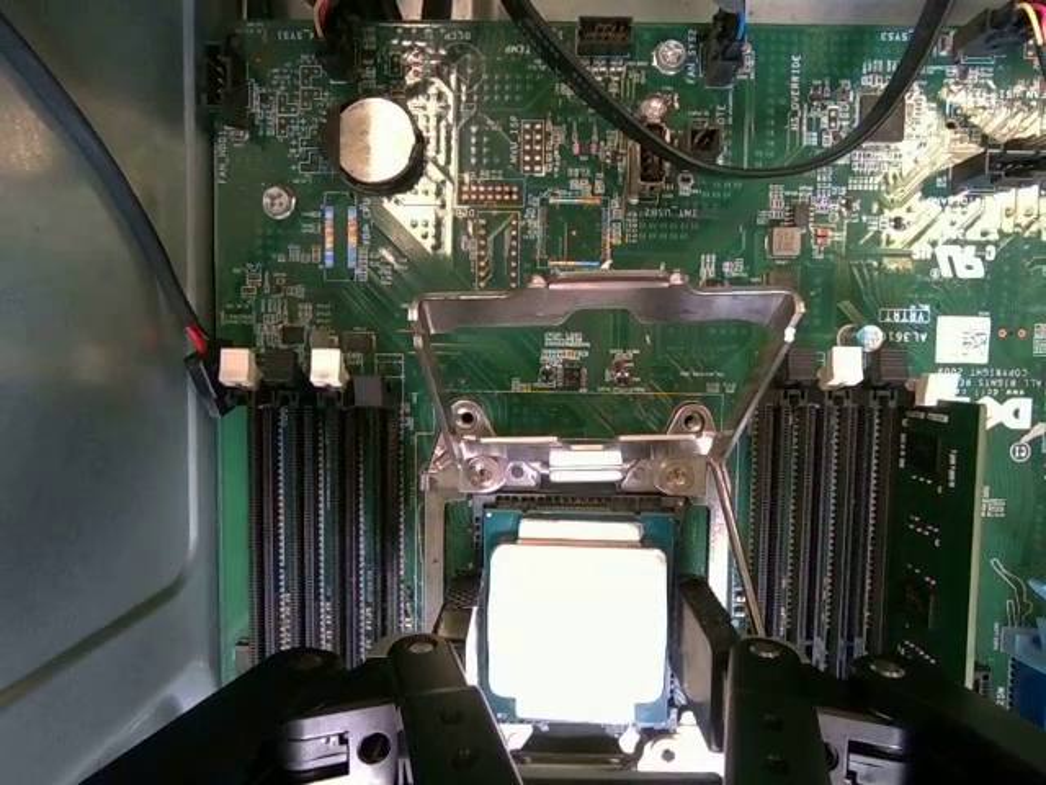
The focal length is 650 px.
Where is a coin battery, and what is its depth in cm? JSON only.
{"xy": [378, 138], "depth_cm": 15.1}
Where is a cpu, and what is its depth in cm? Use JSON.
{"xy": [572, 607], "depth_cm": 15.3}
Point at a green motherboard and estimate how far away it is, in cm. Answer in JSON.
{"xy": [540, 229], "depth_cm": 15.7}
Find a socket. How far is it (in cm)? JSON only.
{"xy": [556, 502], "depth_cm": 15.6}
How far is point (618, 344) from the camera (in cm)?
15.8
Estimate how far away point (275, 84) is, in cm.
15.5
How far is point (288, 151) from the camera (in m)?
0.156
